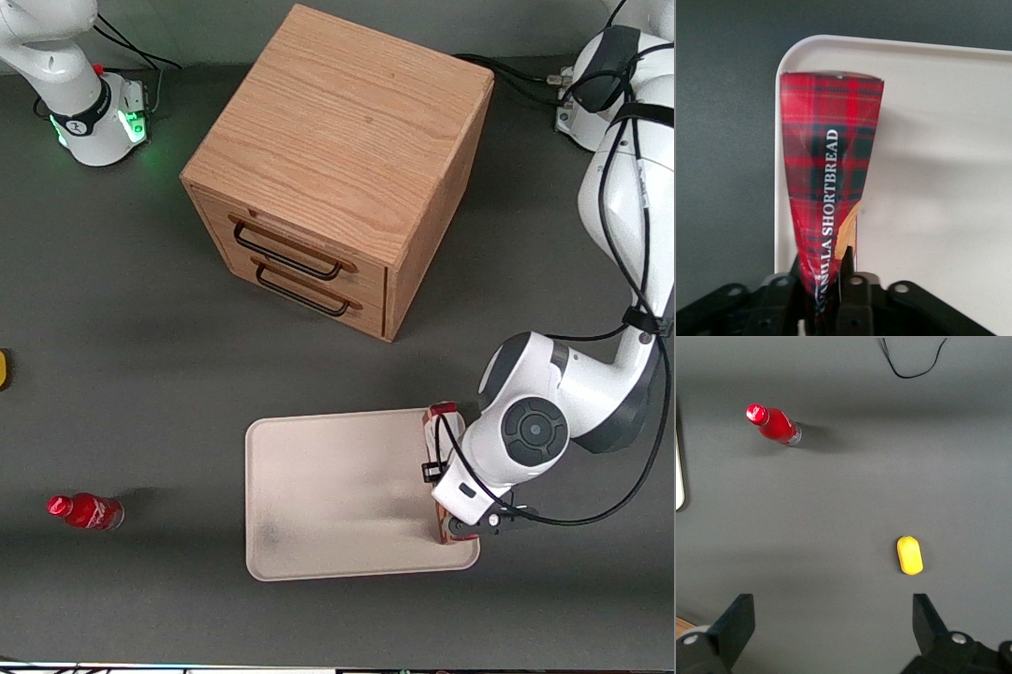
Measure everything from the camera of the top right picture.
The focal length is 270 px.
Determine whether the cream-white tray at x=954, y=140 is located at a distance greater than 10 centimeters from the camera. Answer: yep
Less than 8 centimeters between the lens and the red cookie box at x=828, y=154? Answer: nope
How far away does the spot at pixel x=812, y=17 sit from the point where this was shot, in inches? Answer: 7.7 inches
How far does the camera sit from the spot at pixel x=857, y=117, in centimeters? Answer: 10.2 centimeters
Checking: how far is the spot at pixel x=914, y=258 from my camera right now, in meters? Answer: 0.228 meters
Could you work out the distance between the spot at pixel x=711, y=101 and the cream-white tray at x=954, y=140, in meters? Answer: 0.188 meters
